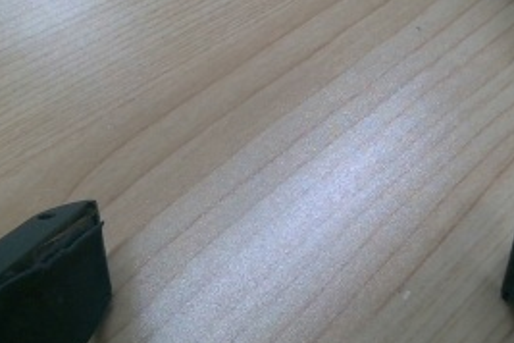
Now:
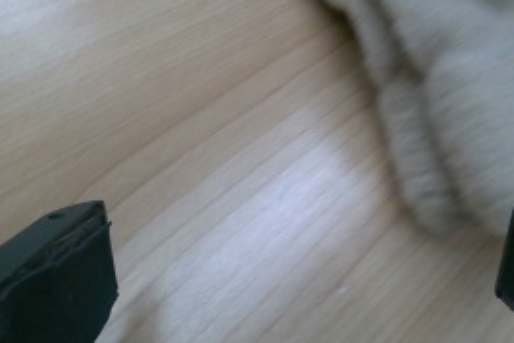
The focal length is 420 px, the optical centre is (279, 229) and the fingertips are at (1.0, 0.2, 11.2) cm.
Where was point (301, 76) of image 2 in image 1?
[351, 29]
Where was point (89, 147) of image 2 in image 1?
[97, 120]
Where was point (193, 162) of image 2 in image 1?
[219, 136]
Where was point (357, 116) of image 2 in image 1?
[422, 76]
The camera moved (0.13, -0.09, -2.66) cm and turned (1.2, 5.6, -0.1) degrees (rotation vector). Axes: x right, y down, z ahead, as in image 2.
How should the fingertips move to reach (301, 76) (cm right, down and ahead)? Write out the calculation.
Match in image 1: (351, 29)
Lens distortion: small
Without the rotation = (351, 29) rotated by (-1.2, -5.6, 0.1) degrees = (309, 42)
Parallax in y = 42 - 76 = -34 px
Pixels from centre = 42 - 229 = -187 px
Depth = (focal length · move down - pixels from centre · move ahead) / parallax = (420 · (-0.09) - (-187) · (-2.66)) / (-34) = (-37.8 - 497.42) / (-34) = -535.22 / (-34) = 15.7 cm
Right of the camera = (x - centre x) · depth / focal length = (301 - 279) · 15.7 / 420 = 0.8 cm
Down from the camera = (y - centre y) · depth / focal length = (76 - 229) · 15.7 / 420 = -5.7 cm
Offset = (right, down, depth) - fingertips = (0.8, -5.7, 15.7) - (1.0, 0.2, 11.2) = (-0.2, -5.9, 4.5) cm
If I closed now, would that point be between the fingertips? no
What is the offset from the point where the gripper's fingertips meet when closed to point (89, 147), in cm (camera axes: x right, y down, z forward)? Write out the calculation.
Match in image 1: (97, 120)
Lens distortion: small
Without the rotation = (97, 120) rotated by (-1.2, -5.6, 0.1) degrees = (47, 124)
Parallax in x = 47 - 89 = -42 px
Pixels from centre = 47 - 279 = -232 px
Depth = (focal length · move right - pixels from centre · move ahead) / parallax = (420 · 0.13 - (-232) · (-2.66)) / (-42) = (54.6 - 617.12) / (-42) = -562.52 / (-42) = 13.4 cm
Right of the camera = (x - centre x) · depth / focal length = (89 - 279) · 13.4 / 420 = -6.1 cm
Down from the camera = (y - centre y) · depth / focal length = (147 - 229) · 13.4 / 420 = -2.6 cm
Offset = (right, down, depth) - fingertips = (-6.1, -2.6, 13.4) - (1.0, 0.2, 11.2) = (-7.1, -2.8, 2.2) cm
If I closed now, would that point be between the fingertips? no
